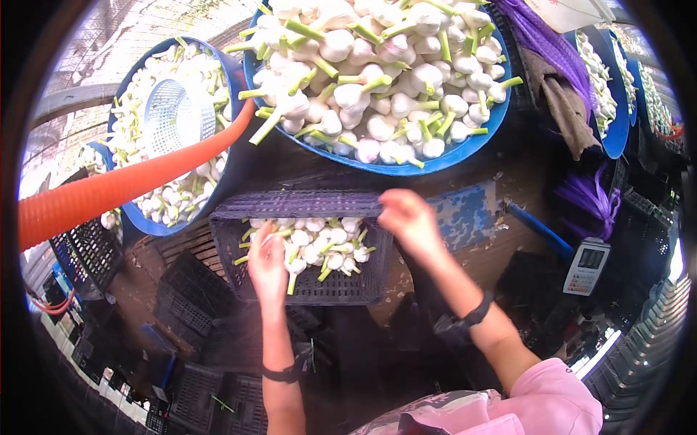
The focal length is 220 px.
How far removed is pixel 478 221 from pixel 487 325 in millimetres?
765

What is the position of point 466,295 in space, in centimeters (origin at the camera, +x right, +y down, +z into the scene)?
(17.2, 11.6, 31.0)

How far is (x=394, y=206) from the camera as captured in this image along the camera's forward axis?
0.363 m

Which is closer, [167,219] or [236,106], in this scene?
[236,106]

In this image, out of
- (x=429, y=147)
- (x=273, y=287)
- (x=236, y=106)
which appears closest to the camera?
(x=273, y=287)

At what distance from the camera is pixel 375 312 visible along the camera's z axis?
121.5 cm

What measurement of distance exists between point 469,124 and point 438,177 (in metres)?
0.506

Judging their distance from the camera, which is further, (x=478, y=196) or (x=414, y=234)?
(x=478, y=196)

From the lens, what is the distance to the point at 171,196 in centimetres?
48.1

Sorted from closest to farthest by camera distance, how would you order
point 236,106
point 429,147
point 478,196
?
point 236,106
point 429,147
point 478,196

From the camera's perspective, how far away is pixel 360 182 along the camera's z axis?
30.26 inches

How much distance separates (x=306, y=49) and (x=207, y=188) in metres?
0.415

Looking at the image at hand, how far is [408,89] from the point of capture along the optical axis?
1.364ft

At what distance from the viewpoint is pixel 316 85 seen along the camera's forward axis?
0.393 m

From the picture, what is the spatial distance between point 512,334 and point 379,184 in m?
0.615

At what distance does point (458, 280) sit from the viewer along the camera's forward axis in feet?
1.016

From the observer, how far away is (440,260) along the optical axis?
31.5 centimetres

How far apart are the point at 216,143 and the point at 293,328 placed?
2.875ft

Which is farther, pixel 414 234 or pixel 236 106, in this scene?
pixel 236 106

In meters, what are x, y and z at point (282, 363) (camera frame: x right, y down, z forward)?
(-0.123, 0.230, 0.296)

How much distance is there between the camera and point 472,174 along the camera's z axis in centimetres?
130.3

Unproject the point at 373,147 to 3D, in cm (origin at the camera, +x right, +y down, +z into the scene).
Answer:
(3.5, -17.2, 48.9)

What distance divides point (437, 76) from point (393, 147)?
19.7 centimetres
